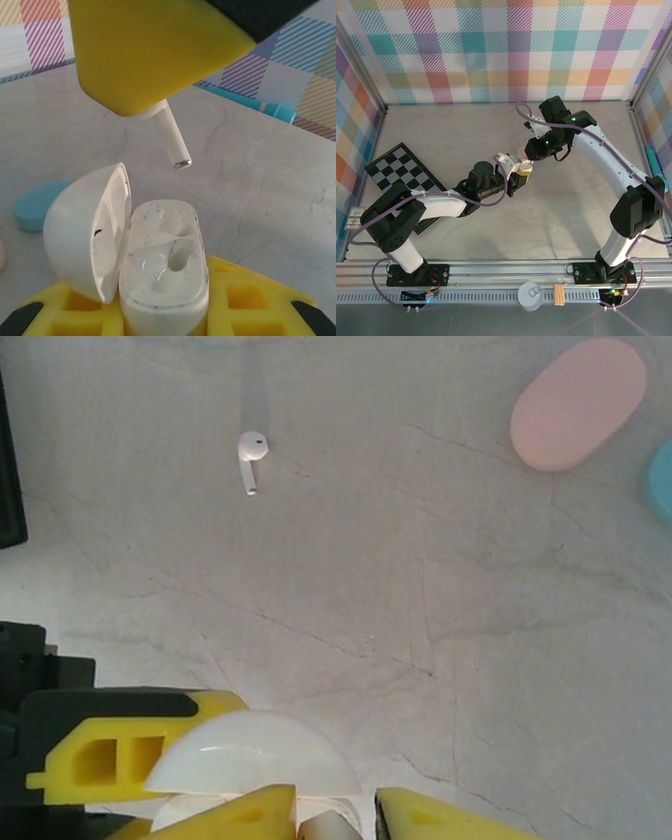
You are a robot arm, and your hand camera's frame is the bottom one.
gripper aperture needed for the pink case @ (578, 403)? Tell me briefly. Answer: About 41 mm, judging by the image.
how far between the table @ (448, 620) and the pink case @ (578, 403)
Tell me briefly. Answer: 114 mm
